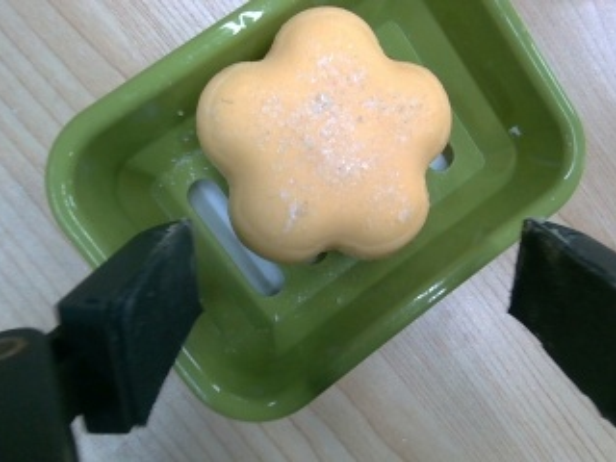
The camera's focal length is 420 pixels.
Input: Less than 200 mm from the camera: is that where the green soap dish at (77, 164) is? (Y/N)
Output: Y
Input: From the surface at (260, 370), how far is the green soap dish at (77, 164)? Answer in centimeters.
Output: approx. 6.9 cm
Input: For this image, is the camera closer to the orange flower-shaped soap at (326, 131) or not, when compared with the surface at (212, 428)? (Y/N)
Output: Y
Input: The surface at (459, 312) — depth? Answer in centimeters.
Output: approx. 14.7 cm
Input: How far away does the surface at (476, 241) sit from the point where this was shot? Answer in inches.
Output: approx. 4.0 in
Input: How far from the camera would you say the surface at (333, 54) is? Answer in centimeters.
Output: approx. 7.8 cm
